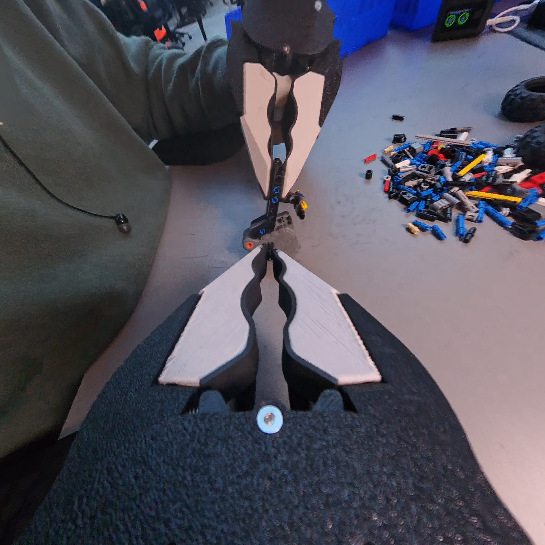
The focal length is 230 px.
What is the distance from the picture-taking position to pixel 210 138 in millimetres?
368

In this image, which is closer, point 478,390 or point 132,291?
point 478,390

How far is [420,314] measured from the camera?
0.568 feet

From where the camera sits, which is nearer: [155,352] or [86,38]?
[155,352]

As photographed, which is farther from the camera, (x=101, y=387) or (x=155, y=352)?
(x=101, y=387)

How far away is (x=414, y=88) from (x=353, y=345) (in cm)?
45.2

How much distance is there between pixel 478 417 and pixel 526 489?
1.26 inches

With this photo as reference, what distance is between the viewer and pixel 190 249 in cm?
27.0

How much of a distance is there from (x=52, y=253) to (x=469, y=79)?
1.807 feet

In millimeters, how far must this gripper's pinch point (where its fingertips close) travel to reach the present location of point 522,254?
199

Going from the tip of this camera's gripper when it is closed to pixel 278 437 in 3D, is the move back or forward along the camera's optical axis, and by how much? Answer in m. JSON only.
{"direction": "back", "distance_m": 0.102}

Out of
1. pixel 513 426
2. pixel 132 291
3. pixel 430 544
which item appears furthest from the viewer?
pixel 132 291

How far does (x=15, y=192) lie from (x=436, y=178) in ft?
1.244

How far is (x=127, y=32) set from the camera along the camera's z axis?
3.313 m

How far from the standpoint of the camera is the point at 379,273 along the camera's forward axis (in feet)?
0.653

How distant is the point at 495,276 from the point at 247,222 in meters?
0.231

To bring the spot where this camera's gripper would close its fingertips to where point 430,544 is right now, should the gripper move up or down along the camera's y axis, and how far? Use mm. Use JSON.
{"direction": "down", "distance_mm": 58}

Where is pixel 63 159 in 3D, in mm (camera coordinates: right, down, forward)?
(-203, -109, 222)

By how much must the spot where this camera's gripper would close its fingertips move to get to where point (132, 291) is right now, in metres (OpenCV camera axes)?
(-0.149, 0.034, 0.091)

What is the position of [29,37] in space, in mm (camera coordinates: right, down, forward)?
(-231, -224, 218)

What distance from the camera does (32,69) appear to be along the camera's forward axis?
0.222 m

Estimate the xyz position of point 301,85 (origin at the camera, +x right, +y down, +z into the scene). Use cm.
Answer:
(2.3, -14.9, 18.2)

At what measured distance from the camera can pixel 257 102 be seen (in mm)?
179

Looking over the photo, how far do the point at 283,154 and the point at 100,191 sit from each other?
22.5 centimetres

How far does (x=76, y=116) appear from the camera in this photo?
0.248 metres

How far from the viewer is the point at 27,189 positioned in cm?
19.6

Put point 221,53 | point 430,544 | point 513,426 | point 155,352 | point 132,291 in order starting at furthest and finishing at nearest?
point 221,53 → point 132,291 → point 513,426 → point 155,352 → point 430,544
